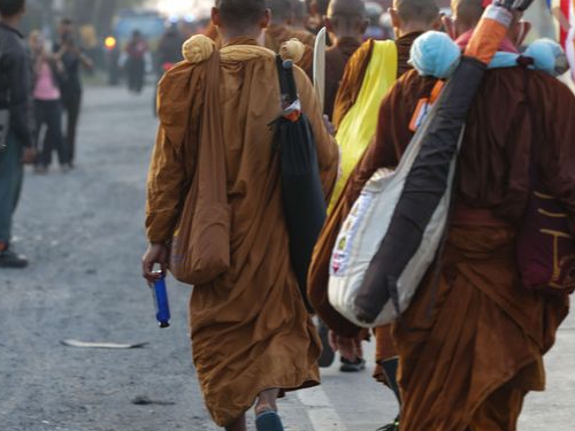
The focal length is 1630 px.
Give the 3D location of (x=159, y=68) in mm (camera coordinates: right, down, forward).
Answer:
(-2649, -3042, 33751)

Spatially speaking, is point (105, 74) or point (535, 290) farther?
point (105, 74)

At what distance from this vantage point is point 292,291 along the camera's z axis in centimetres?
568

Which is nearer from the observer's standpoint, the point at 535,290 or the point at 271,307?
the point at 535,290

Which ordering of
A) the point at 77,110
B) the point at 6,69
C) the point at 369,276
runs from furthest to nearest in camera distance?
1. the point at 77,110
2. the point at 6,69
3. the point at 369,276

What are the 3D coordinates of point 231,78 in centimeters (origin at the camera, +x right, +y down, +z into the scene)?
(-19, -46, 555)

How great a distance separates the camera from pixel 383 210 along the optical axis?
404cm

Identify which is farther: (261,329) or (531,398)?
(531,398)

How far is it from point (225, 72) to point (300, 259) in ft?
2.29

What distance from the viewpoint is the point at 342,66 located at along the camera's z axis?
307 inches

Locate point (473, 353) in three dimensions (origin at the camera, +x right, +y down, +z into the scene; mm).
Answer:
(468, 348, 4122)

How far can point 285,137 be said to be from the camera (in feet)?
18.2

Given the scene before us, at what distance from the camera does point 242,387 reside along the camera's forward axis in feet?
18.2

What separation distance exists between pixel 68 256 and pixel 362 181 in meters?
7.73

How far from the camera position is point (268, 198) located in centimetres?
566

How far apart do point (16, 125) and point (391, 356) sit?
5.83 meters

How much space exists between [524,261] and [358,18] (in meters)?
3.83

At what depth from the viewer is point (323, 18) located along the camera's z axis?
8.94 metres

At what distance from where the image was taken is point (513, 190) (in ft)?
13.4

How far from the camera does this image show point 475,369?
410 centimetres

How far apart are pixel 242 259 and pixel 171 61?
25929 mm

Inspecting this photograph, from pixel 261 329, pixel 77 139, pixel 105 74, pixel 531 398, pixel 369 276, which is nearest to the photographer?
pixel 369 276

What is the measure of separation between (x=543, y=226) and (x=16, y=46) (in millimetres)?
7012
